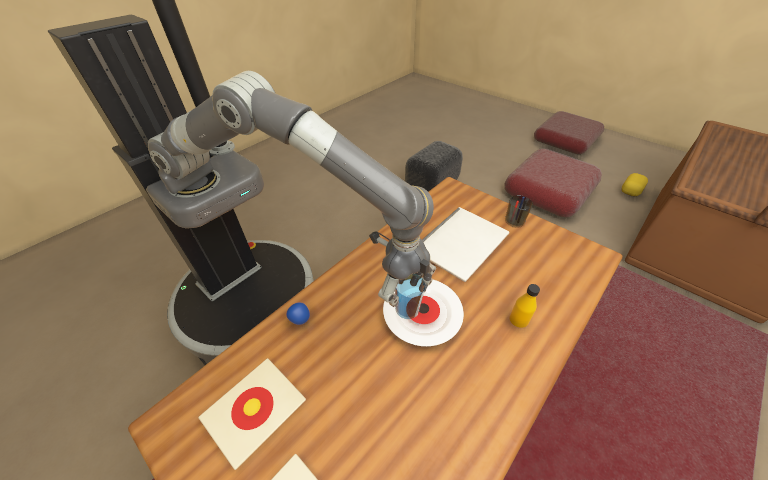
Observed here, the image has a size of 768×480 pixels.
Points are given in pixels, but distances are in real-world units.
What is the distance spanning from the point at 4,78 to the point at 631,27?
3783 millimetres

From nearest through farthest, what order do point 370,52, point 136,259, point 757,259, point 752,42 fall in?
point 757,259 < point 136,259 < point 752,42 < point 370,52

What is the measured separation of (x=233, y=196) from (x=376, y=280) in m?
0.543

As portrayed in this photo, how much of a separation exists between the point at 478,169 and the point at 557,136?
28.05 inches

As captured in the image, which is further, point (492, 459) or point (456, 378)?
point (456, 378)

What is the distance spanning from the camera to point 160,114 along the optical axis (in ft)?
3.225

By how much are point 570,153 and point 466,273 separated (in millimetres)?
2014

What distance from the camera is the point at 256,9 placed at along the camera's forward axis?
2369 millimetres

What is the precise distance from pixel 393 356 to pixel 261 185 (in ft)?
2.231

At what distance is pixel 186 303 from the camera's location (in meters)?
1.424

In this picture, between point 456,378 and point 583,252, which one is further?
point 583,252

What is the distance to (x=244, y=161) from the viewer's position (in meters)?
1.122

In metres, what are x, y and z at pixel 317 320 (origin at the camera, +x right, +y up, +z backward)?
(-0.216, -0.261, -1.119)

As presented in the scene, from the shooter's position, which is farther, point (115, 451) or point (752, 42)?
point (752, 42)

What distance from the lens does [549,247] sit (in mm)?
1333

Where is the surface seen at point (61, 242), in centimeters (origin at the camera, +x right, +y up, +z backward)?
(-192.6, -1.5, -206.0)

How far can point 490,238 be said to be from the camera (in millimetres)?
1351

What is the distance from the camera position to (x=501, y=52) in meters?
3.184

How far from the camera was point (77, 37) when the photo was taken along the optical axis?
0.786m

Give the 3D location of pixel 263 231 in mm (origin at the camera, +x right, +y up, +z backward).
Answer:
(-735, 52, -2104)

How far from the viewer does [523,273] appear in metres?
1.245

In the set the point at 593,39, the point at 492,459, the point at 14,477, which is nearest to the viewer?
the point at 492,459

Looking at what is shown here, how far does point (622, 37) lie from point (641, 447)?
2.732 m
